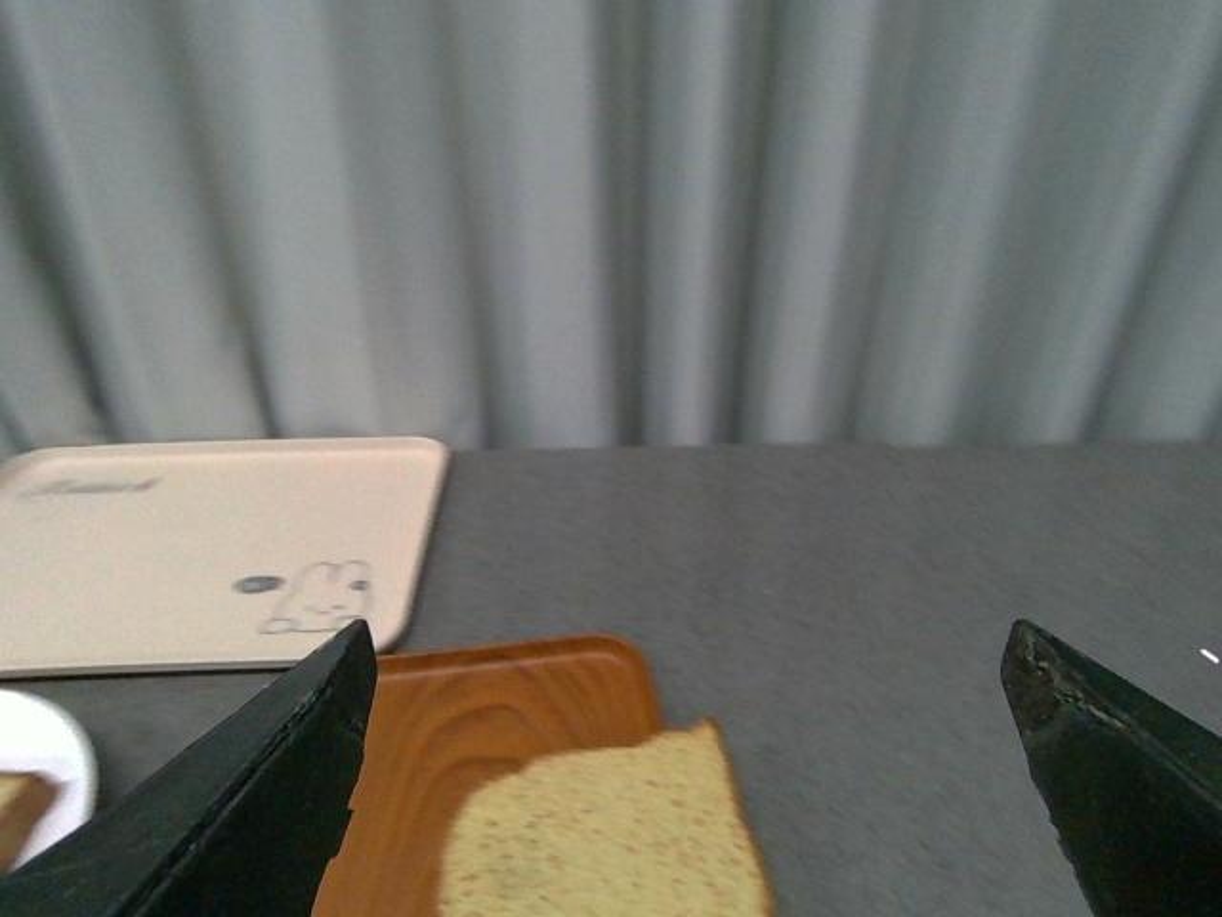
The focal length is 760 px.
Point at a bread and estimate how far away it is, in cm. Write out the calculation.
Position in the image: (608, 831)
Edge pixels: (457, 818), (741, 818)
Apparent size = 741 − 457 = 284 px
True size ≈ 13.5 cm
Distance = focal length × true size ÷ apparent size = 760 × 13.5 ÷ 284 = 36.1 cm
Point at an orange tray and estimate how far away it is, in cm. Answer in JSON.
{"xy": [461, 717], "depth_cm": 43.7}
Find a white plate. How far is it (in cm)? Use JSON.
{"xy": [44, 740], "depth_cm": 38.9}
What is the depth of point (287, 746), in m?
0.08
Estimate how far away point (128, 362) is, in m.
0.62
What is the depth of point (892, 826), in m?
0.38
